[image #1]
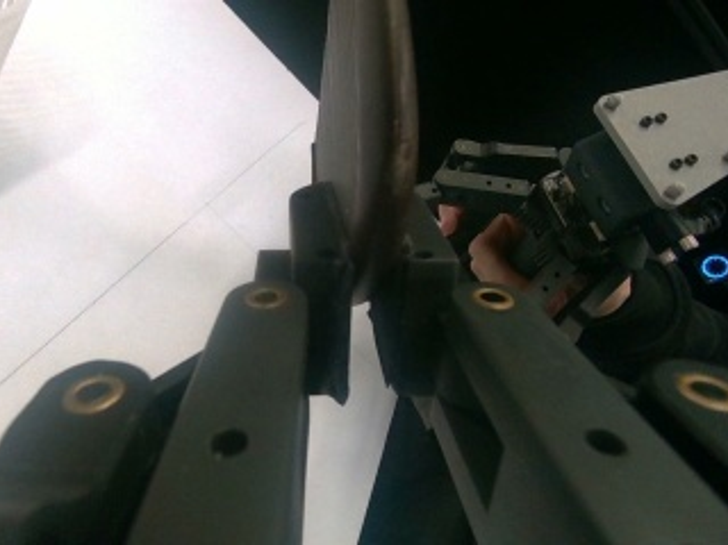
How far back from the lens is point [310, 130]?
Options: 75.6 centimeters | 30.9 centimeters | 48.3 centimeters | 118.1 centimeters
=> 48.3 centimeters
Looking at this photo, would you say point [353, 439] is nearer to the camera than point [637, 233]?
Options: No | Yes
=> No
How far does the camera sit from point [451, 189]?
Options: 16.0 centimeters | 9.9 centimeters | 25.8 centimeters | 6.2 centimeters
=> 25.8 centimeters
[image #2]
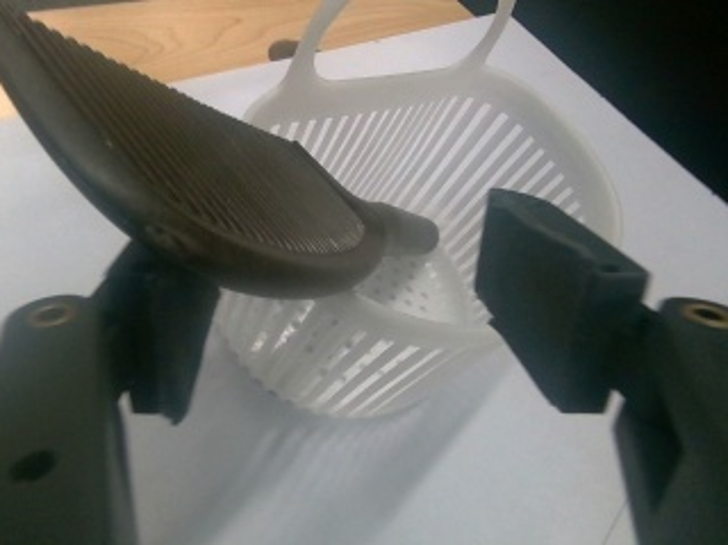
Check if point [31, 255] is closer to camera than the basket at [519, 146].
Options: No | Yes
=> Yes
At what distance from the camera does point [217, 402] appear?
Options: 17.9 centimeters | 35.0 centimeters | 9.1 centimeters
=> 17.9 centimeters
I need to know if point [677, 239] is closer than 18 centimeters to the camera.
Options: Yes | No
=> No
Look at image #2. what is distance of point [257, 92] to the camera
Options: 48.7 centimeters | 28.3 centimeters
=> 28.3 centimeters
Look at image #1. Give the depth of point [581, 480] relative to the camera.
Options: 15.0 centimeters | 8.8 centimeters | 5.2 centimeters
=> 5.2 centimeters
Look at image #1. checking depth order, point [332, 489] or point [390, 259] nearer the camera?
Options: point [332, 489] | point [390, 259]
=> point [390, 259]
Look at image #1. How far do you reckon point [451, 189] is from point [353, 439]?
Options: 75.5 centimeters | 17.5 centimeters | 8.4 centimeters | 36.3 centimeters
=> 17.5 centimeters
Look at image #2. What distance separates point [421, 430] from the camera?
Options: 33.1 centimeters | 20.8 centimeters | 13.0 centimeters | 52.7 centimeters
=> 20.8 centimeters
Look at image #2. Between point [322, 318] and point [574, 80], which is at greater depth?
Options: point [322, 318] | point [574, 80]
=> point [574, 80]
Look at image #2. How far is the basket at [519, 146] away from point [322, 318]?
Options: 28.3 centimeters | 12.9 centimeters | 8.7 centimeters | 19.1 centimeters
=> 12.9 centimeters
